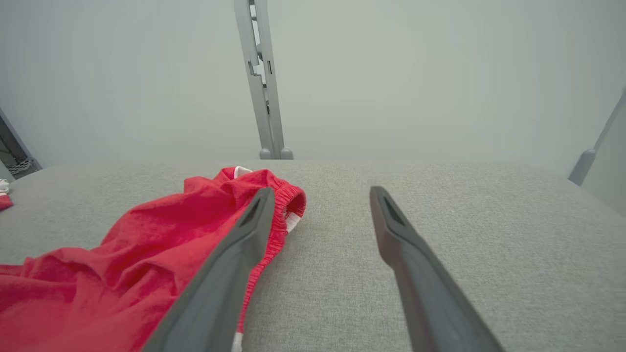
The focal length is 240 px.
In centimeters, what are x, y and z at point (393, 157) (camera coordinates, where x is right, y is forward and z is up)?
(25.5, 75.9, 5.7)

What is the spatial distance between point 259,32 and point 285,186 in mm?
565

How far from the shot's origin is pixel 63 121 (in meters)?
0.82

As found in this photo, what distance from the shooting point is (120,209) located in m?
0.32

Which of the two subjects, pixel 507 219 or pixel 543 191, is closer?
pixel 507 219

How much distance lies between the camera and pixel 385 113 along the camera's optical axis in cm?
69.2

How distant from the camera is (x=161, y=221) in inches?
8.07

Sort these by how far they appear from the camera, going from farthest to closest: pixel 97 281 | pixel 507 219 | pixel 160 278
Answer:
pixel 507 219 > pixel 97 281 > pixel 160 278

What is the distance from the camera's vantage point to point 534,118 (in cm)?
65.1

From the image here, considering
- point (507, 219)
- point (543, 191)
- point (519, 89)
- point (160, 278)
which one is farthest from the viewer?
point (519, 89)

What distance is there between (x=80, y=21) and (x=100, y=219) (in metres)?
0.71

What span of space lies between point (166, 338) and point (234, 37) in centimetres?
72.9

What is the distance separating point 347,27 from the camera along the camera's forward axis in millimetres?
593

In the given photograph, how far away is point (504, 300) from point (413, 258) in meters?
0.19

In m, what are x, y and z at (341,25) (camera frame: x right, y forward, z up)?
(0.071, 0.593, 0.373)

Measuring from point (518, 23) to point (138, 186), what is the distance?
866mm

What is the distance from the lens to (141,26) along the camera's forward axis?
0.64m

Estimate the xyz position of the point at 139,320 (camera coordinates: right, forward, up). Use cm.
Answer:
(-11.2, 15.1, -9.4)

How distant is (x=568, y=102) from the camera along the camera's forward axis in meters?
0.62

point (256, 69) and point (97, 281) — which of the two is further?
point (256, 69)

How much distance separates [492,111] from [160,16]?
0.94 meters

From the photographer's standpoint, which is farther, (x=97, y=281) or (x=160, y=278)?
(x=97, y=281)

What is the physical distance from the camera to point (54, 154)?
89.8 cm
